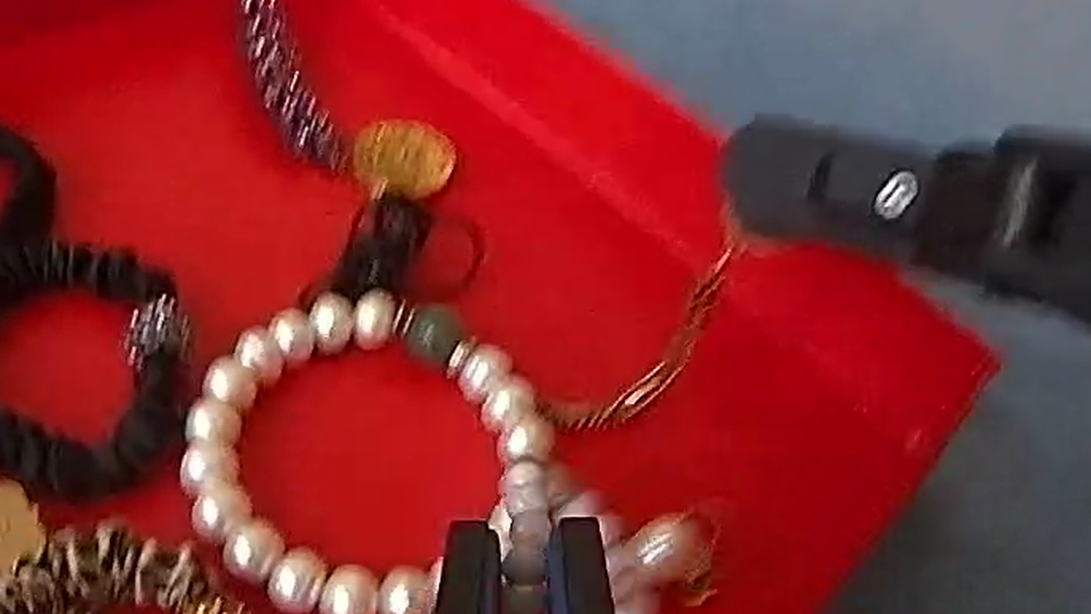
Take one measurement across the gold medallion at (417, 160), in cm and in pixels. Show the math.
Real span ≈ 2.6 cm
Opposite edges: (350, 150), (455, 166)
Span in pixels = √((455 - 350)² + (166 - 150)²) = 106 px
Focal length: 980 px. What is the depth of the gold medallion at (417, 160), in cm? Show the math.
Depth = focal length · real span / span in pixels = 980 · 2.6 / 106 = 24.0 cm
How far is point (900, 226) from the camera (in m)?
0.14
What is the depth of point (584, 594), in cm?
10.2
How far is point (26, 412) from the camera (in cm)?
16.4
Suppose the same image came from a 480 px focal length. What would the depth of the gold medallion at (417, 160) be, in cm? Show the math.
Depth = focal length · real span / span in pixels = 480 · 2.6 / 106 = 11.8 cm
